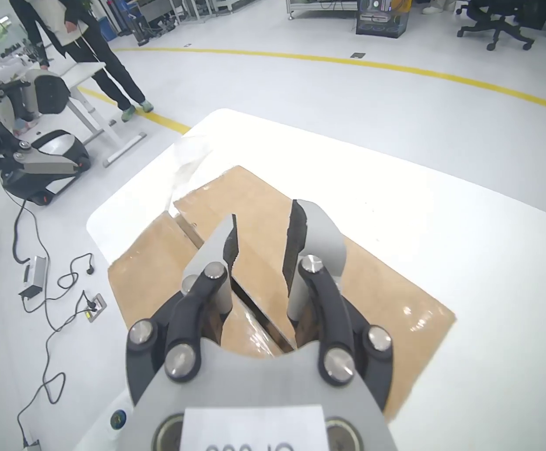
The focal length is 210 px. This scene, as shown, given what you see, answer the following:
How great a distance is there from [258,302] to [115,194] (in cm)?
63.7

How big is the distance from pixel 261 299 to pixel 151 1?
19.244 feet

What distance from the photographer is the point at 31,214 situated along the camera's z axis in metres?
1.59

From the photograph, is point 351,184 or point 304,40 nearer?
point 351,184

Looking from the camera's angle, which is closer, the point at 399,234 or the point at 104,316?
the point at 399,234

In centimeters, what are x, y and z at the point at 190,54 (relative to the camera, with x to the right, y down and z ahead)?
(-119.6, -245.0, 278.7)

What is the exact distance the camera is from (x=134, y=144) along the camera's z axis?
1830 mm

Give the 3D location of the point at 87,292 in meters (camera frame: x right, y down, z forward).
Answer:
(-1.071, 0.386, 1.127)

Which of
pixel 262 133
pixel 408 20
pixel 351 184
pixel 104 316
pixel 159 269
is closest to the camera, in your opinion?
pixel 159 269

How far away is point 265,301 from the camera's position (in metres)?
0.20

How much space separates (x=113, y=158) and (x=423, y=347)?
2.31m

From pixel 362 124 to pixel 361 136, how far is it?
0.13 metres

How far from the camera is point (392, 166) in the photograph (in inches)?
18.23

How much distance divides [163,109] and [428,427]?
2.71 meters

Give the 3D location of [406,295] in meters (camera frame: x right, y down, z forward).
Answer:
(0.118, 0.062, 0.187)

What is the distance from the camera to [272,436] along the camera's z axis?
0.04 metres

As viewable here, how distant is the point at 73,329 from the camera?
3.353ft

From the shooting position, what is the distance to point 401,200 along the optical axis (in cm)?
42.0

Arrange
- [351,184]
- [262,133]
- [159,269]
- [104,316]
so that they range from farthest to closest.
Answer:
[104,316] → [262,133] → [351,184] → [159,269]

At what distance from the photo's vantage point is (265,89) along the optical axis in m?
1.90

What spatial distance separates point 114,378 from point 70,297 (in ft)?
1.96

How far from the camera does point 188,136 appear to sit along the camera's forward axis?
67.7cm

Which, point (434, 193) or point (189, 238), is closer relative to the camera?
point (189, 238)
